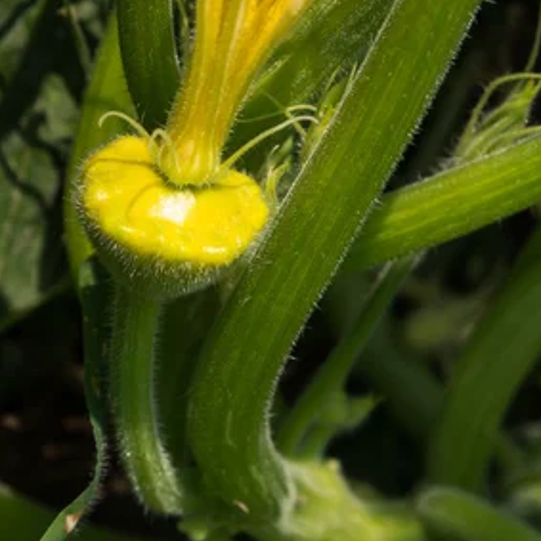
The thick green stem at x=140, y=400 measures 1 cm across.
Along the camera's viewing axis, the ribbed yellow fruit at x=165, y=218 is 50 cm out.
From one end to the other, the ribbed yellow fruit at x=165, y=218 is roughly 4 cm.
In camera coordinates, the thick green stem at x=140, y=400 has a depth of 56 cm.
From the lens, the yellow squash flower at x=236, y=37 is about 50 cm away.
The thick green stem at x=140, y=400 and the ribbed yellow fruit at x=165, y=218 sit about 8 cm from each other.
